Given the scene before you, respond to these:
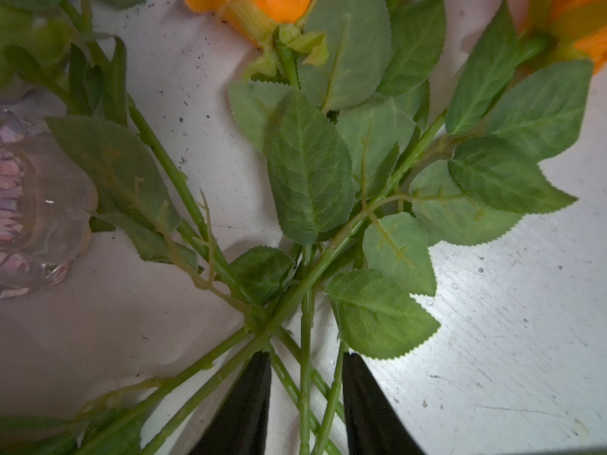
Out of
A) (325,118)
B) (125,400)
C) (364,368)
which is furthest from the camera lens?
(125,400)

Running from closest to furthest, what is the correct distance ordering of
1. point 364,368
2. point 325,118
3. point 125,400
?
point 364,368 < point 325,118 < point 125,400

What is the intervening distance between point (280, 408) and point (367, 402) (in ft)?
0.295

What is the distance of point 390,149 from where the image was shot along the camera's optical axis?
111 millimetres

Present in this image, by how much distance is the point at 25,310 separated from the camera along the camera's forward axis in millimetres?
136

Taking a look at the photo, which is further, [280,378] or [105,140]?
[280,378]

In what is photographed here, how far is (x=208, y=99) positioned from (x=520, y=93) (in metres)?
0.149

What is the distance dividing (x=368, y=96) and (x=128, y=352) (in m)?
0.171

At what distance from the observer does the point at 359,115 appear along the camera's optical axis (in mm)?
108

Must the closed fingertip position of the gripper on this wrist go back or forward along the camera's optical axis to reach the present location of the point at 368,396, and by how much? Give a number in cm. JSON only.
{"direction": "back", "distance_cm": 2.5}

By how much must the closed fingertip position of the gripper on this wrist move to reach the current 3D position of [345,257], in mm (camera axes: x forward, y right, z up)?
(26, 20, 36)

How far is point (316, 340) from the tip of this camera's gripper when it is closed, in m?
0.044

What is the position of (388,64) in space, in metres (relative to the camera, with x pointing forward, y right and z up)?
(0.113, 0.038, 0.068)

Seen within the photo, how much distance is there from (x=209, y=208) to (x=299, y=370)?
0.311 ft

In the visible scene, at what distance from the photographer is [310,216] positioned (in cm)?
11.5

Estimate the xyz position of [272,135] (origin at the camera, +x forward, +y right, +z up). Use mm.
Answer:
(115, -14, 39)

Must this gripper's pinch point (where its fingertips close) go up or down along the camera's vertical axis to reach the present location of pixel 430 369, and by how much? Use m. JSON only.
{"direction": "down", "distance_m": 0.023}

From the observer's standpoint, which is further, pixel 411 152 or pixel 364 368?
pixel 411 152

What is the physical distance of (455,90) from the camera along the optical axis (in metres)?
0.113

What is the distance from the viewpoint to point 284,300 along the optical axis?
0.400 feet

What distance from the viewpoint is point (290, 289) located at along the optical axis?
12.2cm

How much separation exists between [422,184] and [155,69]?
148 millimetres

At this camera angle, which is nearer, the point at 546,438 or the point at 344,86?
the point at 344,86

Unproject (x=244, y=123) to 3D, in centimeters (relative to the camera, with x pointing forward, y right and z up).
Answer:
(12.1, -2.8, 4.7)

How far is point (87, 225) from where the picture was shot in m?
0.131

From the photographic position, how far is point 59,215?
12.1 centimetres

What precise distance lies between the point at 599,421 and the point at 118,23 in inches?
13.00
